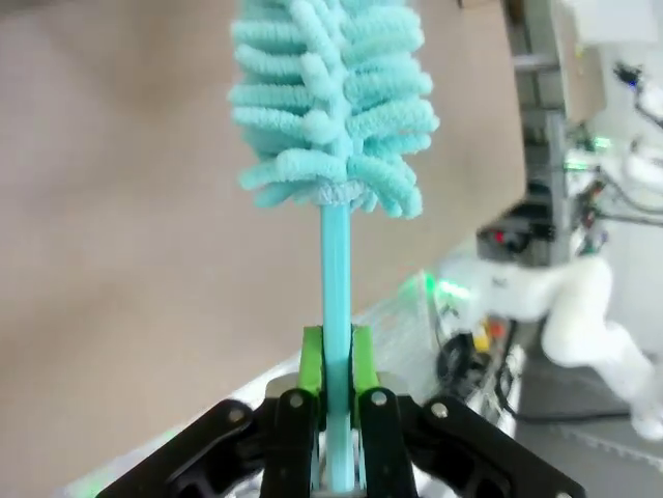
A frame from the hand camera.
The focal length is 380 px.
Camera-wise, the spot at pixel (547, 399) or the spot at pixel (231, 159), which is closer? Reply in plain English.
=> The spot at pixel (231, 159) is in front.
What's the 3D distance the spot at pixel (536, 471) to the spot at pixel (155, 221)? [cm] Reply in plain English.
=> The distance is about 35.6 cm.
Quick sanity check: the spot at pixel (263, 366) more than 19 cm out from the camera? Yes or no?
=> yes
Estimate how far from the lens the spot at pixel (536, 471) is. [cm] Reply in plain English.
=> About 7.8 cm.
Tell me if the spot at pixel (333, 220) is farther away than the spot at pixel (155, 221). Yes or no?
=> no
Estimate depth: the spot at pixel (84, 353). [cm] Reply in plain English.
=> I'd say 30.6 cm.
